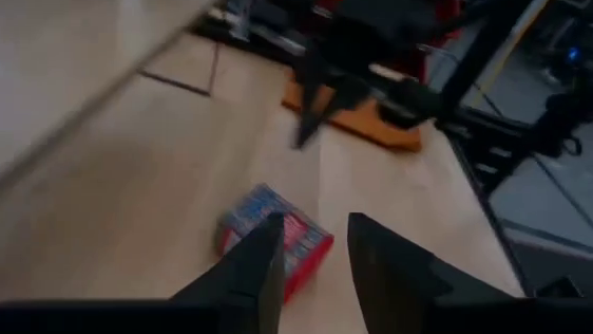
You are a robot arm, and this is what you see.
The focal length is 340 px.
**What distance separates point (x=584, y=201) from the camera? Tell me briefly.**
The distance between the lens and point (x=584, y=201) is 238.1 centimetres.

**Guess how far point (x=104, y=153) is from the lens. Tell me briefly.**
The distance from the camera to point (x=104, y=153) is 33.8 centimetres.

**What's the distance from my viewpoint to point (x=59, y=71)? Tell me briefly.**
Point (x=59, y=71) sits 17.9 centimetres from the camera.

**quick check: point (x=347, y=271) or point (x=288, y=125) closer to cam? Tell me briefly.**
Of point (x=347, y=271) and point (x=288, y=125), the one in front from the camera's view is point (x=347, y=271).

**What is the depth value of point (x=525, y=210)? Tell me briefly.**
Seen from the camera, point (x=525, y=210) lies at a depth of 204.5 centimetres.

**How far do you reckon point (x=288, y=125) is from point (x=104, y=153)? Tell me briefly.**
The straight-line distance between point (x=288, y=125) and point (x=104, y=153) is 24.1 centimetres.

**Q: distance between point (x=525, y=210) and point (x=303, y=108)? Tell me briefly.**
Straight-line distance, point (x=525, y=210) to point (x=303, y=108): 223.4 centimetres.

